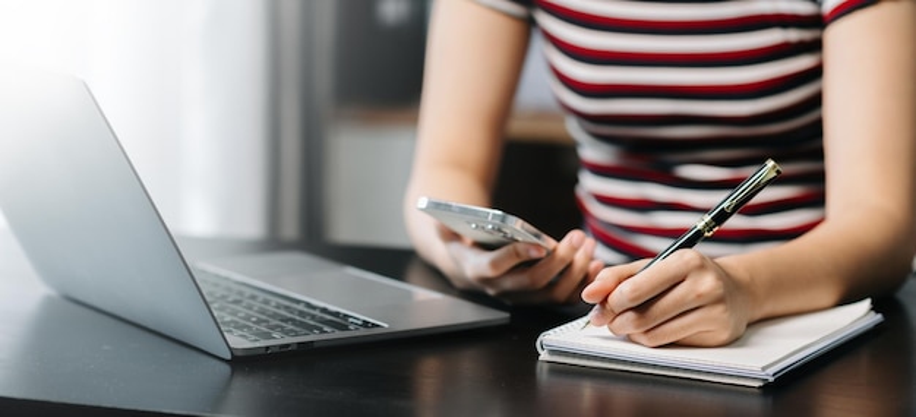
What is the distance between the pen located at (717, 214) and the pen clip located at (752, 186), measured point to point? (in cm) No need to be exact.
3 cm
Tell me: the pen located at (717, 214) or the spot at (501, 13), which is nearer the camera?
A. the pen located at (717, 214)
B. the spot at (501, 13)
A
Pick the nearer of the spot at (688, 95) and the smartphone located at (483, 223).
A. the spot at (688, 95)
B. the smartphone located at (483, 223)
B
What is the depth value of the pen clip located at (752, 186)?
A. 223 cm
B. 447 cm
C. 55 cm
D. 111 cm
D
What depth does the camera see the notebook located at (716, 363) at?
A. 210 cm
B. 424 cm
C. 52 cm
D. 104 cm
D
